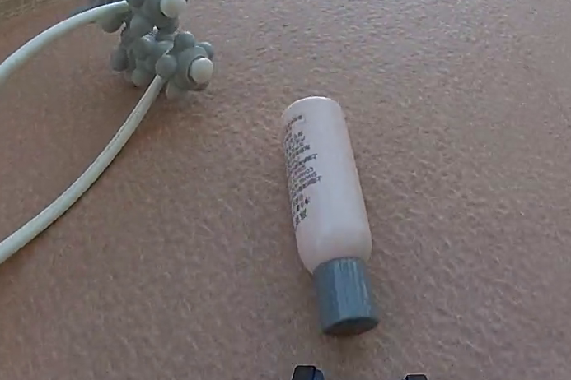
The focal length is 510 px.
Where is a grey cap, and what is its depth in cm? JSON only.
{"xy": [346, 306], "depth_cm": 12.4}
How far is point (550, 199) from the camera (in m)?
0.172
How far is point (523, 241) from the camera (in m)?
0.161
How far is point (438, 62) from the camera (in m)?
0.199
